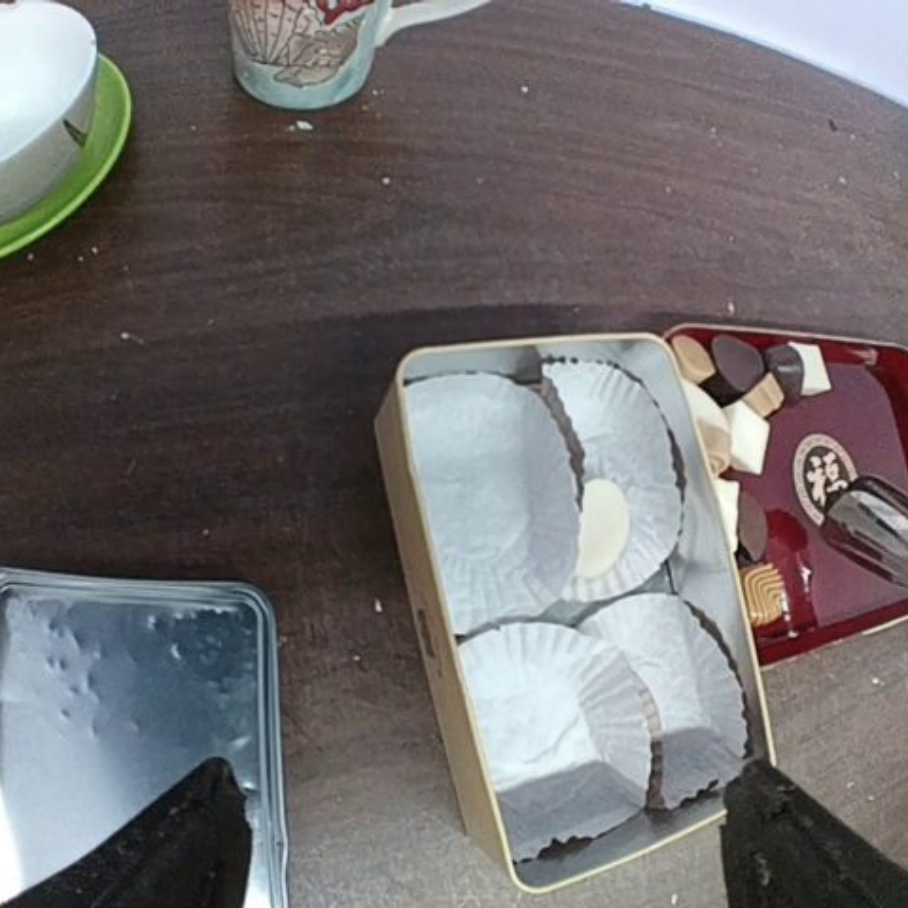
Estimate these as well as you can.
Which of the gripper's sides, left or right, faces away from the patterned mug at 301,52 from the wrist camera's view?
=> right
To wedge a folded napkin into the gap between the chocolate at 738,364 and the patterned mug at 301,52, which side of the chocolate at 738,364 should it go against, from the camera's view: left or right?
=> left
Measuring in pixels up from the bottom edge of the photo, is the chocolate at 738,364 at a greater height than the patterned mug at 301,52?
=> no
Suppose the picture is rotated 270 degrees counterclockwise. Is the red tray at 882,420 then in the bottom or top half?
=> bottom
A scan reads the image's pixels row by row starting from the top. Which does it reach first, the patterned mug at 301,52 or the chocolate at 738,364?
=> the patterned mug
